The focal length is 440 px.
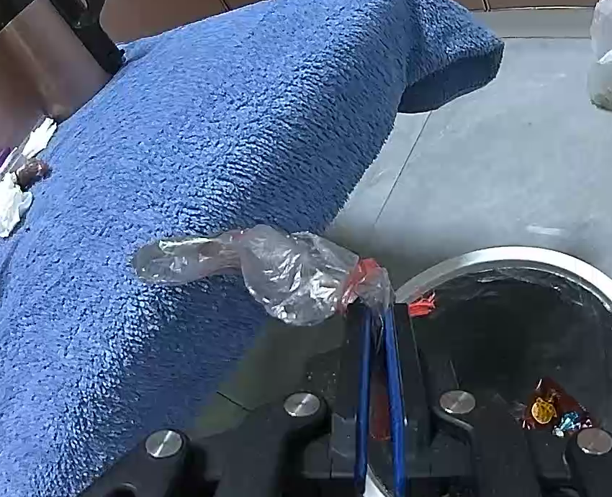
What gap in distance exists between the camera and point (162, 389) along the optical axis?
0.639 ft

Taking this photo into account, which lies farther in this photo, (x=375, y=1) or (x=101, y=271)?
(x=375, y=1)

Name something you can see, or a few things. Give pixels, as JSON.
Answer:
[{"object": "clear plastic wrapper", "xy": [267, 266]}]

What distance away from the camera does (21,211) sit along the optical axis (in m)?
0.380

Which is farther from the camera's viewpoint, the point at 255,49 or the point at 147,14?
the point at 147,14

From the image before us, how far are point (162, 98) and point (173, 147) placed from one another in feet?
0.368

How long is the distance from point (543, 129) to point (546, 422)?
565 millimetres

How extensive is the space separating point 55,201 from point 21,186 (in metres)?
0.115

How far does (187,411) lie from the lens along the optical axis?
204 millimetres

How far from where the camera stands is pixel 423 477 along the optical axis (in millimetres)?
61

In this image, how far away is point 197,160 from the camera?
24.1 centimetres

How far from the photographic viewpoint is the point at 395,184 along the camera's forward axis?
81.2cm

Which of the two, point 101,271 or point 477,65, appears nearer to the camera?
point 101,271

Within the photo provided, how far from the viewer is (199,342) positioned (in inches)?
8.18

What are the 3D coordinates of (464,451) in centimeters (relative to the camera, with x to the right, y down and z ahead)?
(2.6, 3.6, 6.7)

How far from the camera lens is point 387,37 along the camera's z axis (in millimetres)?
282

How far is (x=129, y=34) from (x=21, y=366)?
2.321ft

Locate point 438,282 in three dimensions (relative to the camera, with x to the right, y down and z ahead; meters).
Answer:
(0.110, 0.030, 0.363)
